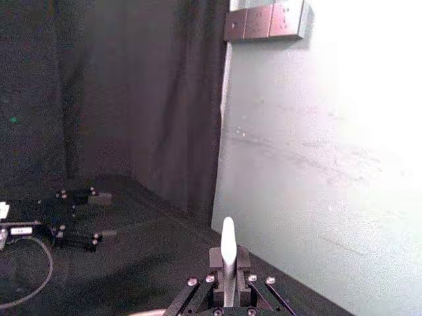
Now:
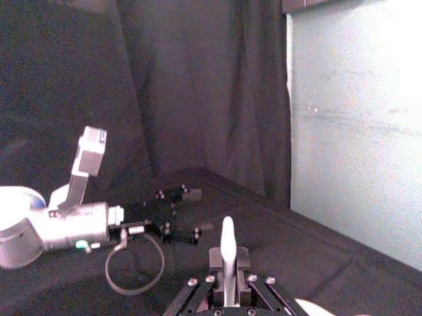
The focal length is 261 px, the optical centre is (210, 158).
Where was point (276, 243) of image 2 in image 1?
[185, 259]
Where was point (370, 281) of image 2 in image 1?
hidden
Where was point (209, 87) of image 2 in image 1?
[144, 94]
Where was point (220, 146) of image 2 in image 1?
[148, 156]
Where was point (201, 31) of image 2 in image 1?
[143, 38]
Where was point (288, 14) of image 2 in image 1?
[229, 42]
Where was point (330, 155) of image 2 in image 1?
[251, 178]
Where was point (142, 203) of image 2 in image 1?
[36, 201]
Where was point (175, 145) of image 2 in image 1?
[99, 148]
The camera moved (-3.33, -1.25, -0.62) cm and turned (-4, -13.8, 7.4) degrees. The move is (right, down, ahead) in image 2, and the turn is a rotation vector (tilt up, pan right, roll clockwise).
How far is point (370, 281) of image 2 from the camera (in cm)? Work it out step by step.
Match in image 1: hidden, so can't triangulate
Depth ≈ 39.1 cm
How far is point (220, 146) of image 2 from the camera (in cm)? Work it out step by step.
Match in image 1: (148, 156)
Lens distortion: small
With the camera's turn undone = (148, 156) rotated by (4, 13.8, -7.4) degrees = (211, 142)
Shift in x = 211 - 220 = -9 px, too small to triangulate
Depth ≈ 90.6 cm
